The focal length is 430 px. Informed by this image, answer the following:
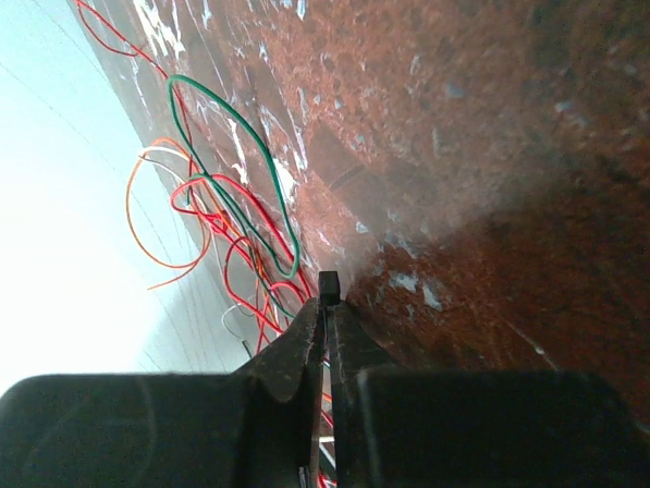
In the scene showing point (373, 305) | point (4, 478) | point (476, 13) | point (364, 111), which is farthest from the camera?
point (373, 305)

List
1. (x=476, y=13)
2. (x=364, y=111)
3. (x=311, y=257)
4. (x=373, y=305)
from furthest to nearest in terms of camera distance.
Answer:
1. (x=311, y=257)
2. (x=373, y=305)
3. (x=364, y=111)
4. (x=476, y=13)

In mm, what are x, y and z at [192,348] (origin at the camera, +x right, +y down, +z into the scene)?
(-238, 186, 763)

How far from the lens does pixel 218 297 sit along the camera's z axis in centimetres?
76.8

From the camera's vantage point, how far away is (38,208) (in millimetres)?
638

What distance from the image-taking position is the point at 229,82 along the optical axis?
141 millimetres

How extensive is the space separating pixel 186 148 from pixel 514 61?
267 millimetres

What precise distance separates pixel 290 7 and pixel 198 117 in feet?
0.440

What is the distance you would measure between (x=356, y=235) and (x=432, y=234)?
3.3cm

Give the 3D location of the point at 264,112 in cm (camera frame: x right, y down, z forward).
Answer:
(-1.8, -3.8, 12.6)

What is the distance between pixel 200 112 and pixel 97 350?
63.7 cm

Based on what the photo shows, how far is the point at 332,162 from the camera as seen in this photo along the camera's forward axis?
10.2 cm

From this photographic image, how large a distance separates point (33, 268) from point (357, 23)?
733 mm

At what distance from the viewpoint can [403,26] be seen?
0.199ft

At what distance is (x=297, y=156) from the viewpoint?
0.119 metres

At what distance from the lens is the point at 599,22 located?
0.127 feet

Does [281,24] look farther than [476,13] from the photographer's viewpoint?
Yes

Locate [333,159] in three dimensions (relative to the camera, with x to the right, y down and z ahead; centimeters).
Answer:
(0.2, -2.0, 10.0)

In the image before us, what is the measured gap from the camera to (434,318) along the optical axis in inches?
3.69

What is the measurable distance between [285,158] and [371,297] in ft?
0.159

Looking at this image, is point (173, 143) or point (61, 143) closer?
point (173, 143)

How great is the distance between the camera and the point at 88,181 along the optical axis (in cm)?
65.8

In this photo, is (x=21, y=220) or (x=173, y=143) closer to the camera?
(x=173, y=143)
